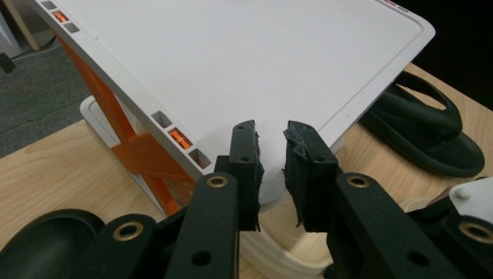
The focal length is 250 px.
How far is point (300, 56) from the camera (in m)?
0.172
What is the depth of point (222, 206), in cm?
6.2
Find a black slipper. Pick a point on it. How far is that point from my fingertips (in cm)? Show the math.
Where the fingertips would meet: at (269, 144), depth ≈ 11.2 cm
Black slipper: at (420, 129), depth ≈ 35.5 cm
Ahead = object depth - fingertip depth = 35.5 - 11.2 = 24.3 cm
Right of the fingertips ≈ 23.6 cm
Down from the fingertips ≈ -1.6 cm
Straight-line distance = √(ahead² + right² + down²) = √(24.3² + 23.6² + (-1.6)²) = 33.9 cm
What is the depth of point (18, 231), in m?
0.208
